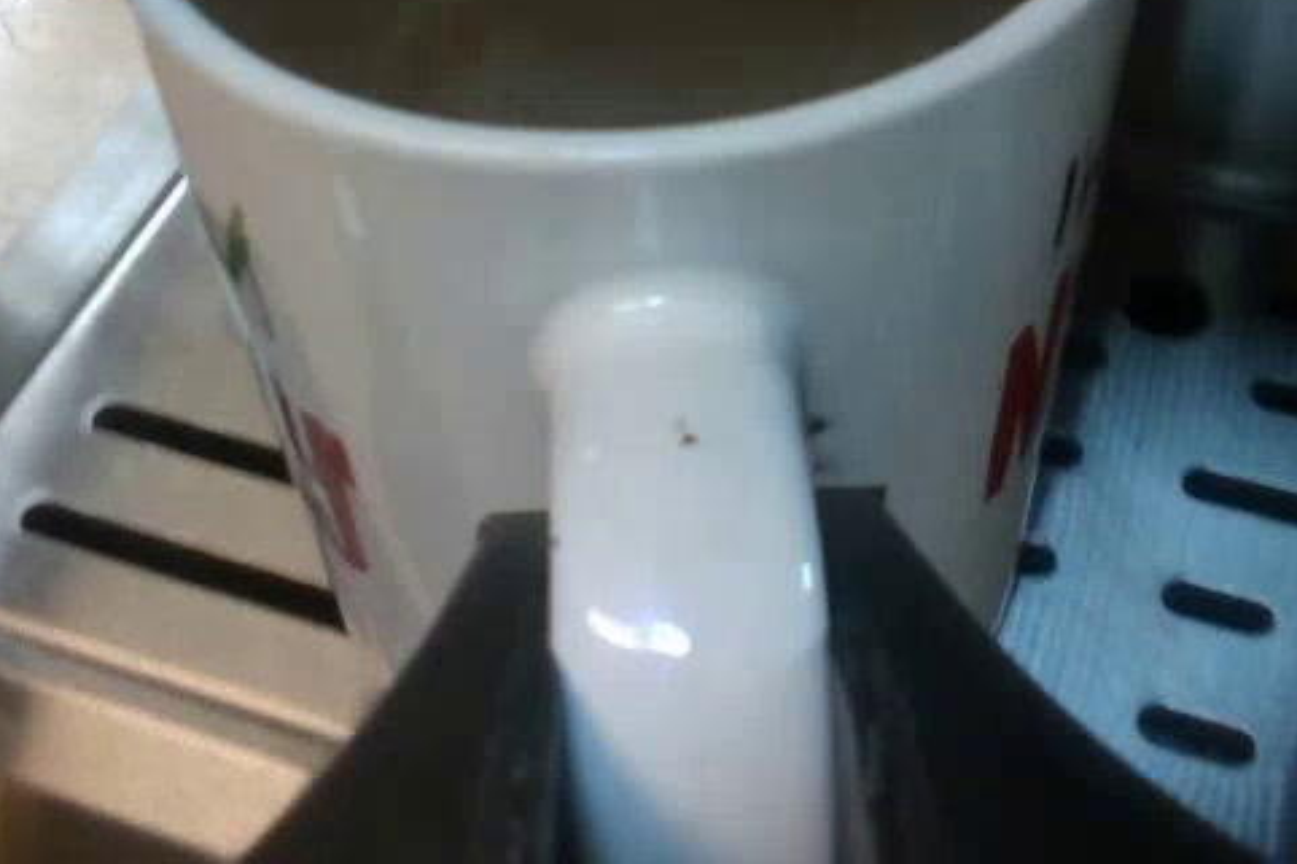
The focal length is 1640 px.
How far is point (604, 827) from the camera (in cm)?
8.8
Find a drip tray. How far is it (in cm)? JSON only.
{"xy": [98, 660], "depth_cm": 19.0}
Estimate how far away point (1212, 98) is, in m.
0.21
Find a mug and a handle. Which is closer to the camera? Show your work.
Mug: at (636, 1), depth ≈ 17.8 cm
Handle: at (684, 526), depth ≈ 9.4 cm
Depths: 9.4 < 17.8
Answer: handle
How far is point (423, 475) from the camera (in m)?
0.13
